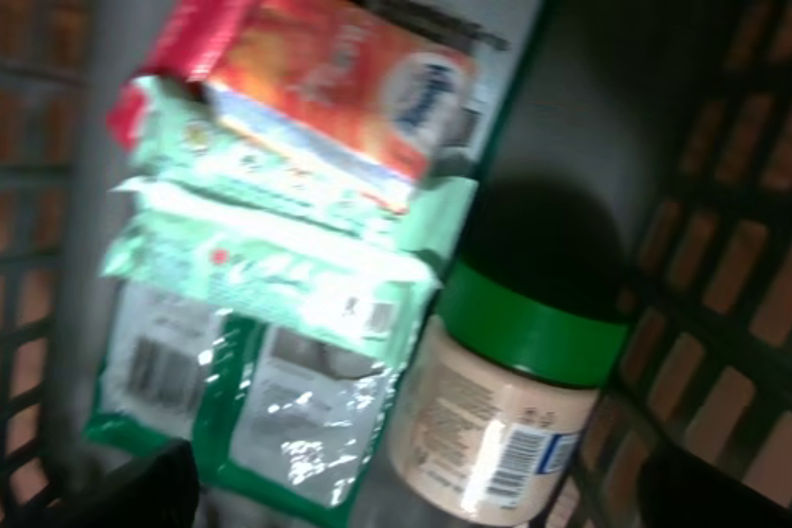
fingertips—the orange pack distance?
~4.7 inches
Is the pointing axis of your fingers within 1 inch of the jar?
no
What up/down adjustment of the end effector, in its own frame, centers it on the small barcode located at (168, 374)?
down 2.9 inches
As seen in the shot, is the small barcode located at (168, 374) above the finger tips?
yes
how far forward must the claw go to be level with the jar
~2.6 inches
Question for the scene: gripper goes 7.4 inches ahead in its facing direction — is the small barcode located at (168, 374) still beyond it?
no
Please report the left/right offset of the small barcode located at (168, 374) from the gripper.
left 4.6 inches
